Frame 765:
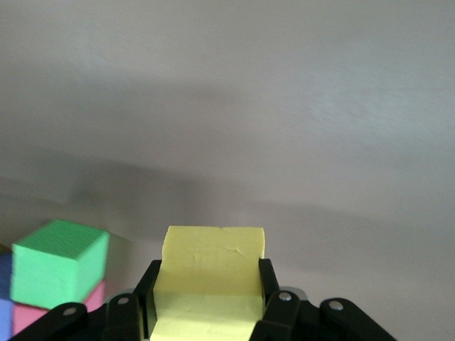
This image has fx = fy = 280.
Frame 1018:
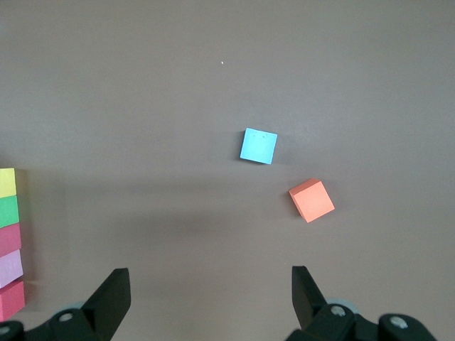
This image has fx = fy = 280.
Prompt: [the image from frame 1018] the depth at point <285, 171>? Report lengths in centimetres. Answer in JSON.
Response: {"answer_cm": 59.0}

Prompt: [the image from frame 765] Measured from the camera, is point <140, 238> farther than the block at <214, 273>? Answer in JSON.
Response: {"answer": true}

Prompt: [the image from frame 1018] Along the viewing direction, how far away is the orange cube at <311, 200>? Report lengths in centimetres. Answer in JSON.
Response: {"answer_cm": 53.7}

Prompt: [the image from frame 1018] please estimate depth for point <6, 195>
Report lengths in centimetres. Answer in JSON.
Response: {"answer_cm": 58.0}

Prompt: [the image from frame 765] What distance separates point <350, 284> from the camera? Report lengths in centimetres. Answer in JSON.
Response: {"answer_cm": 30.4}

